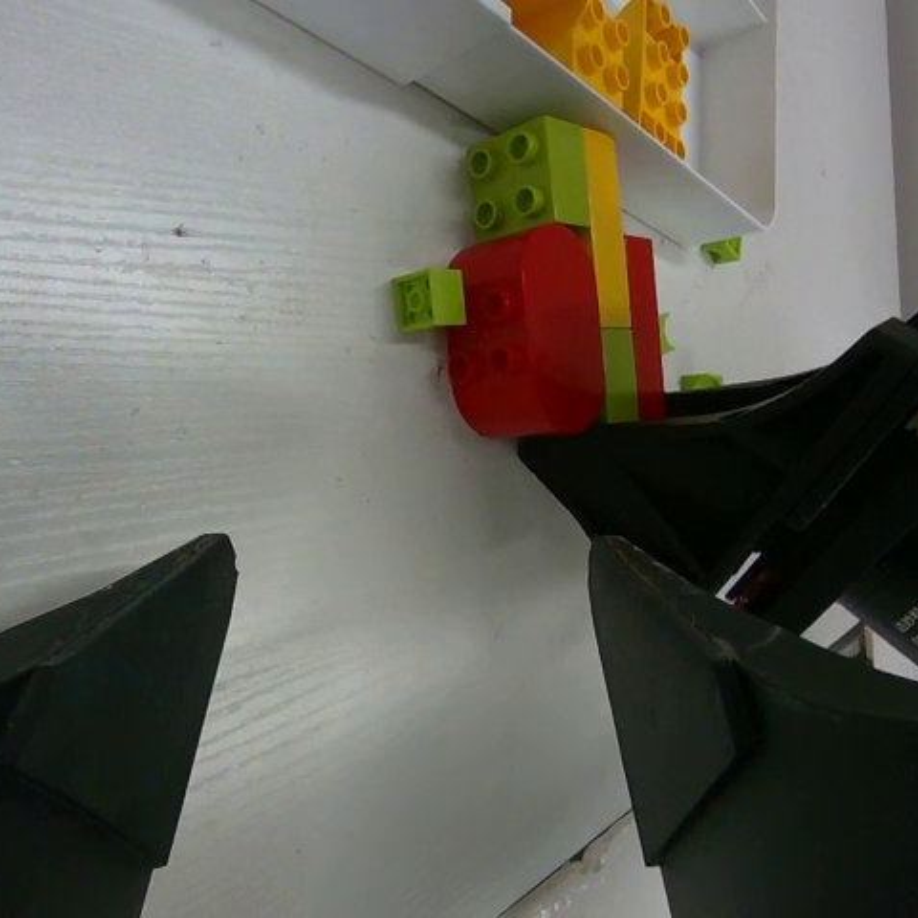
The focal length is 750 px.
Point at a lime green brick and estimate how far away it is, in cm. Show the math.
Pixel: (524, 173)
Endpoints: (472, 183), (584, 169)
Apparent size = √((584 - 472)² + (183 - 169)²) = 113 px
Actual size ≈ 3.5 cm
Depth = focal length · actual size / apparent size = 750 · 3.5 / 113 = 23.2 cm
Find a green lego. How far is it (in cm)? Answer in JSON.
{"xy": [727, 249], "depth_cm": 36.1}
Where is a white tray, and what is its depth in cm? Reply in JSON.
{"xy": [459, 48], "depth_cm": 20.0}
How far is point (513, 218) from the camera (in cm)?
23.3
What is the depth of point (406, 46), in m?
0.199
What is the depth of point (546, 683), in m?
0.268
